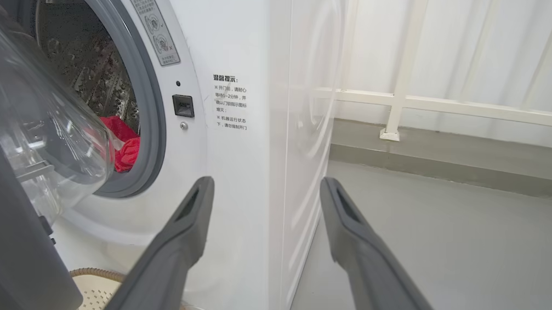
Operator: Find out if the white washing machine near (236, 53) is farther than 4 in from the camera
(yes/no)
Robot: Yes.
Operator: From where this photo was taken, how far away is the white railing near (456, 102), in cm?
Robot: Approx. 93.6 cm.
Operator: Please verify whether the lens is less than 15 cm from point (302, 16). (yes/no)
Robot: No.
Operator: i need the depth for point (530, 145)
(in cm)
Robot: Approx. 104.0 cm.
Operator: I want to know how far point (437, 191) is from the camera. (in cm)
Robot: Approx. 90.8 cm.
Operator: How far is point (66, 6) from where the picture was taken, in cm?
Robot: Approx. 42.3 cm.
